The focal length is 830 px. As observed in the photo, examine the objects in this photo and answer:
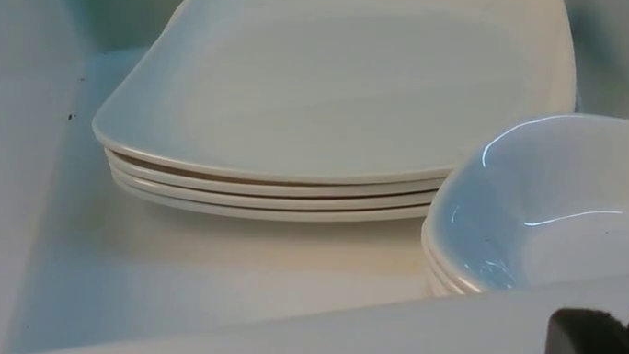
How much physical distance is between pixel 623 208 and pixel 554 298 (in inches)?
7.07

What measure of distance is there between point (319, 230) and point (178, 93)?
0.124 m

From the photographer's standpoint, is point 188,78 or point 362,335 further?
point 188,78

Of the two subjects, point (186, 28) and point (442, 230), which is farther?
point (186, 28)

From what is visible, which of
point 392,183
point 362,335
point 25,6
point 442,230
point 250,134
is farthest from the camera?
point 25,6

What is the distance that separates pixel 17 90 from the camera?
0.448 metres

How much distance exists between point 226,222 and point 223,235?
0.010 meters

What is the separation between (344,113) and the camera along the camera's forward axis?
17.18 inches

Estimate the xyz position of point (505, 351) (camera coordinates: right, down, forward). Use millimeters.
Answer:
(32, 29, 140)

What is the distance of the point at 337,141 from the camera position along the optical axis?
16.31 inches

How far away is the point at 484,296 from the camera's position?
0.495 feet

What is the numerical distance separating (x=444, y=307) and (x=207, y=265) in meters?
0.246

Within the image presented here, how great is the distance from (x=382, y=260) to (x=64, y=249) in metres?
0.156

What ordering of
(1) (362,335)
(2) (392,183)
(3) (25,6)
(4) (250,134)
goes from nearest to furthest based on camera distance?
(1) (362,335) < (2) (392,183) < (4) (250,134) < (3) (25,6)

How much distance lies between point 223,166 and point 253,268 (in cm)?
4.9

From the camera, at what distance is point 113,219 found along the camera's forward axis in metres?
0.423

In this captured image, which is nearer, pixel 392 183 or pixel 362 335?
pixel 362 335

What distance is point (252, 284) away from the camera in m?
0.369

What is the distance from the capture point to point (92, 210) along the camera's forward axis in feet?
1.415

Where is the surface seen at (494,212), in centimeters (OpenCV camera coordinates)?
(6.6, 1.3, 30.9)

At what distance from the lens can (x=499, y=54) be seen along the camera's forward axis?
1.544 ft

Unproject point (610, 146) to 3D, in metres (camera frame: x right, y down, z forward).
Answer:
(0.112, -0.012, 0.319)

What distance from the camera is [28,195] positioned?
0.429 metres
